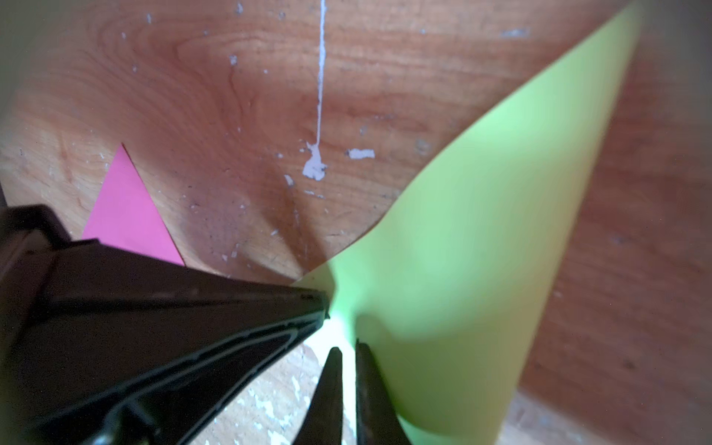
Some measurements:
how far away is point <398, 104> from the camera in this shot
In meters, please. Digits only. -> 0.082
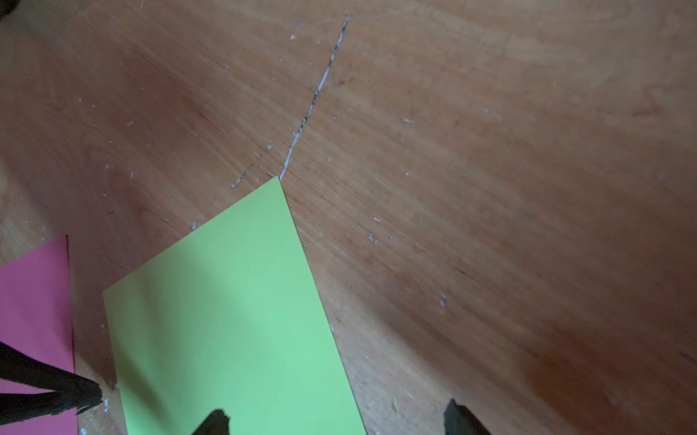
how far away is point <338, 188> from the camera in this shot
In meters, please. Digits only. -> 0.156
